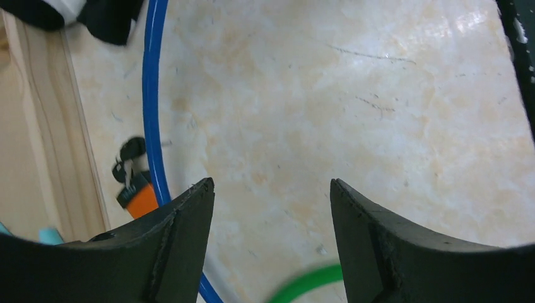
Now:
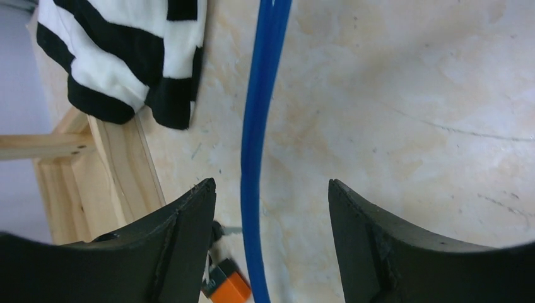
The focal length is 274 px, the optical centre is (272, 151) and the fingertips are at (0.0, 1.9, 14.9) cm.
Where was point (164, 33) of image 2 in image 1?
out of view
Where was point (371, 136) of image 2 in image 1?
[289, 55]
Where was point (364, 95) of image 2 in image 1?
[286, 23]
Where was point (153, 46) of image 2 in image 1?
out of view
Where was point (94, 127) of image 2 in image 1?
[11, 29]
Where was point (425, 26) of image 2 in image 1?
out of view
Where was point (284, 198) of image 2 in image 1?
[212, 109]
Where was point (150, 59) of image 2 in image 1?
out of view
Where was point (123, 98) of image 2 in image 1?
[54, 4]
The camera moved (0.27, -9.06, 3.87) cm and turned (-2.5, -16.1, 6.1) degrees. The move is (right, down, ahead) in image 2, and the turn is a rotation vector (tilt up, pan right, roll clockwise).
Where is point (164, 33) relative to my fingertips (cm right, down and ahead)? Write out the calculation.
Match in image 1: out of view, so can't triangulate
Depth by eye ≈ 25.0 cm
Right of the camera = (x - centre x) * depth / focal length = (164 - 272) * 25.0 / 274 = -9.9 cm
Down from the camera = (y - centre y) * depth / focal length = (33 - 151) * 25.0 / 274 = -10.8 cm
From the fingertips = (right, down, depth) - fingertips = (-9.9, -10.8, 25.0) - (0.0, 1.9, 14.9) = (-9.9, -12.7, 10.1) cm
Between the fingers? no
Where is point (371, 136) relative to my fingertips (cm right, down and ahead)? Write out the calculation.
Match in image 1: (289, 55)
Lens distortion: small
Corrected for the turn = (289, 55) rotated by (2.5, 16.1, -6.1) degrees = (359, 30)
Disparity in y = 30 - 136 = -106 px
Pixels from centre = 30 - 151 = -121 px
Depth = (focal length * move down - pixels from centre * move ahead) / disparity = (274 * (-9.06) - (-121) * 3.87) / (-106) = (-2482.44 - (-468.27)) / (-106) = -2014.17 / (-106) = 19.0 cm
Right of the camera = (x - centre x) * depth / focal length = (371 - 272) * 19.0 / 274 = 6.9 cm
Down from the camera = (y - centre y) * depth / focal length = (136 - 151) * 19.0 / 274 = -1.0 cm
From the fingertips = (right, down, depth) - fingertips = (6.9, -1.0, 19.0) - (0.0, 1.9, 14.9) = (6.9, -2.9, 4.1) cm
Between the fingers? no
